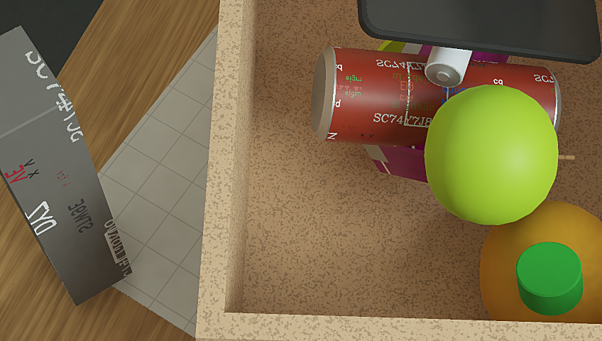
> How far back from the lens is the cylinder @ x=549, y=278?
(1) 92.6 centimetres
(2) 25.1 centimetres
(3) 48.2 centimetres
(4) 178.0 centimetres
(3)
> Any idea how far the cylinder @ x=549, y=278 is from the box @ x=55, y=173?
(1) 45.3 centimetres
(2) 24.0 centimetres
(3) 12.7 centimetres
(2)
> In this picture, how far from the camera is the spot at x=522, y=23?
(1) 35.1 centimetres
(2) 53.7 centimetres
(2)
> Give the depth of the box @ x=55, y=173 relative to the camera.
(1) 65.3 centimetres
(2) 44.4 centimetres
(2)
